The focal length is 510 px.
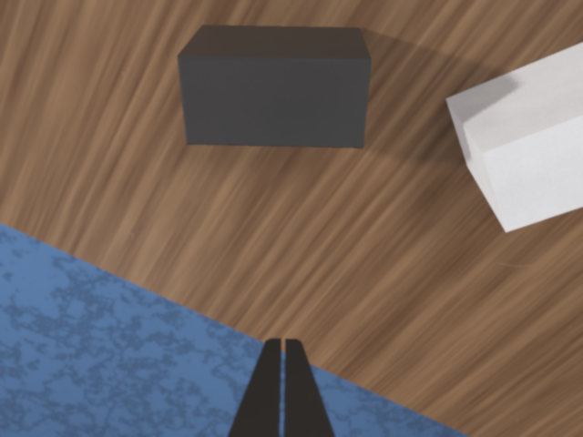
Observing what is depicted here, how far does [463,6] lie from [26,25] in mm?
186

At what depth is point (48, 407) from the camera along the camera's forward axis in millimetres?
1557

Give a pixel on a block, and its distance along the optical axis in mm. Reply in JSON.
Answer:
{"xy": [275, 86], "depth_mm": 180}

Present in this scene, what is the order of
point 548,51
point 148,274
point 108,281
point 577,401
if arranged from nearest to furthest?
1. point 548,51
2. point 148,274
3. point 577,401
4. point 108,281

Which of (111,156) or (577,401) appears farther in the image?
(577,401)

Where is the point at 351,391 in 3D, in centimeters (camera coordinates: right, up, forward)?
(17.3, -50.2, 148.1)

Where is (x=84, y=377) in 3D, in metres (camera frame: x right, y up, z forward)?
(-0.599, -0.459, 1.479)

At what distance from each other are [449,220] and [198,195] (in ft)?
0.432

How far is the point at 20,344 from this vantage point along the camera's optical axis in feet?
4.639

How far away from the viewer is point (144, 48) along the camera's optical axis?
225 mm

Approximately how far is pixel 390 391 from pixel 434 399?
0.101 feet

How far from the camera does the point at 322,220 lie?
27.0 cm

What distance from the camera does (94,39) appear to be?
22.3cm

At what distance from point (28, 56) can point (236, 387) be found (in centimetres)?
137.6

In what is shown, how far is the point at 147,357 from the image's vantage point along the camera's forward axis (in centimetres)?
142.7

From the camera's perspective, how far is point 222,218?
0.271 m

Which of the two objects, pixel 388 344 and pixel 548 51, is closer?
pixel 548 51

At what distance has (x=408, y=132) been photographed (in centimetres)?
24.3
